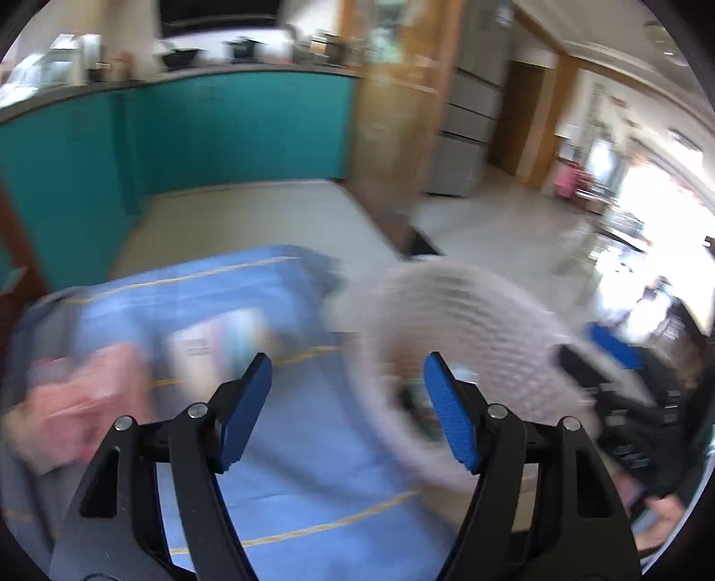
The distance between the lens and the basket @ (469, 313) is 35cm.
The spot at (503, 212) has a depth from the camera of 206cm.
In camera coordinates, the spot at (473, 172) has a depth of 188cm.
Between the spot at (360, 81) and the spot at (540, 110), the more distant from the lens is the spot at (540, 110).
The distance from the camera to the spot at (220, 226) is 122cm.
In camera coordinates, the spot at (353, 437) has a depth of 19cm.
A string stretched from the basket @ (469, 313) to the spot at (503, 212) would measure 220cm.
Along the camera's viewing axis, the spot at (484, 87) is 137cm out.
